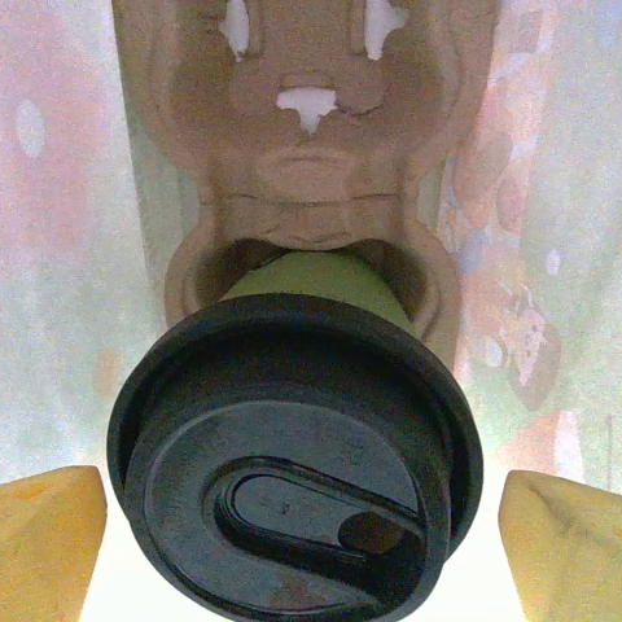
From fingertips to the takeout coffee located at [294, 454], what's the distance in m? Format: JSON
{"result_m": 0.011}
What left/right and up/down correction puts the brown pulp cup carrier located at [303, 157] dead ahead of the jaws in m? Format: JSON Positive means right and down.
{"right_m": -0.001, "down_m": -0.042}
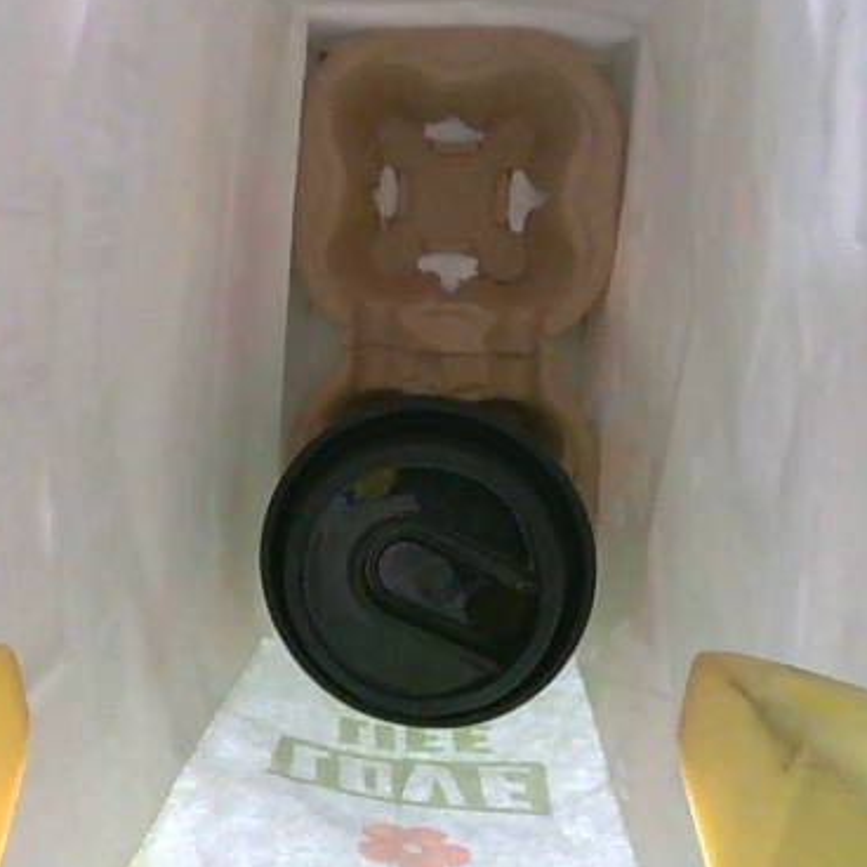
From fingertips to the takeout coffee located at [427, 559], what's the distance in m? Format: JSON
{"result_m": 0.145}
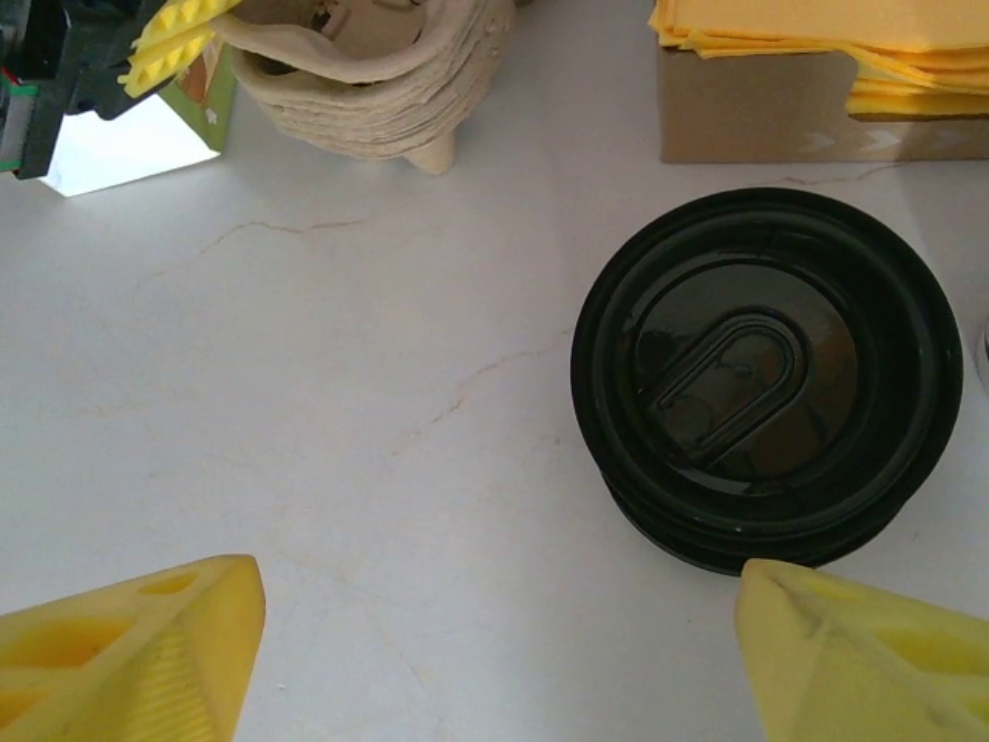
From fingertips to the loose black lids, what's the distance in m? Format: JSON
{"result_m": 0.106}
